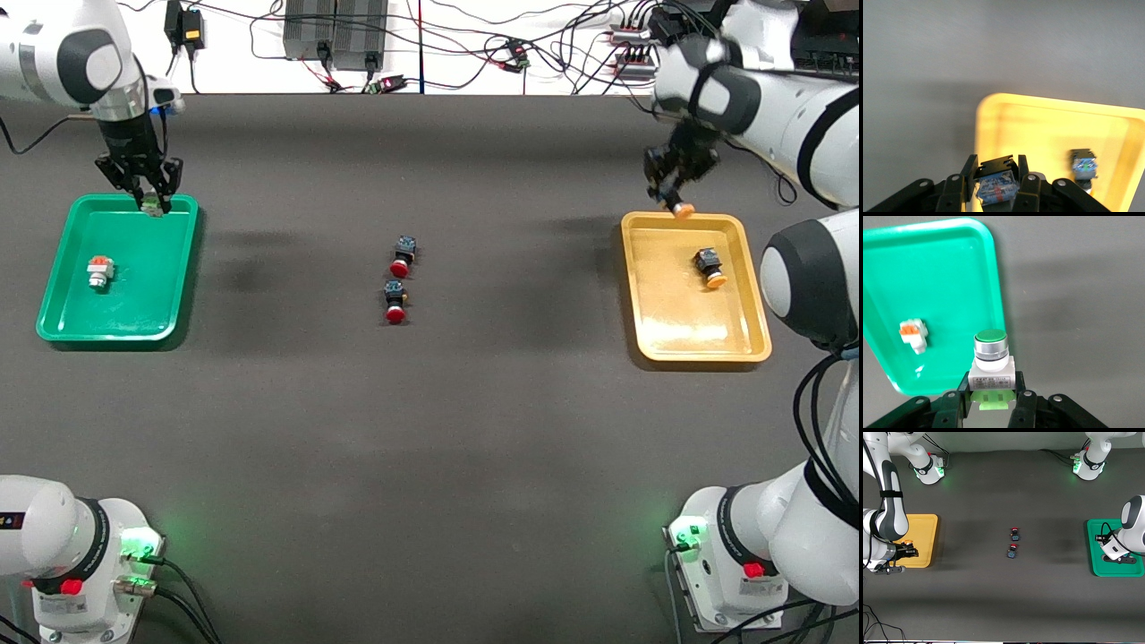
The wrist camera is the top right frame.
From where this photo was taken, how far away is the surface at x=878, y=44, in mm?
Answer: approx. 273 mm
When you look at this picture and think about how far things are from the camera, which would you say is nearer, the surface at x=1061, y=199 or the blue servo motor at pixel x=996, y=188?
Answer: the surface at x=1061, y=199
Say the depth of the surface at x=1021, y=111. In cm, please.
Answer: approx. 28.1 cm
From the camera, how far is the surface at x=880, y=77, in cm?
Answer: approx. 28.8 cm
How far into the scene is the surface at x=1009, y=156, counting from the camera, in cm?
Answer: approx. 15.7 cm
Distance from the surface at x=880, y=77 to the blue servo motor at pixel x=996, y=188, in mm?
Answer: approx. 282 mm
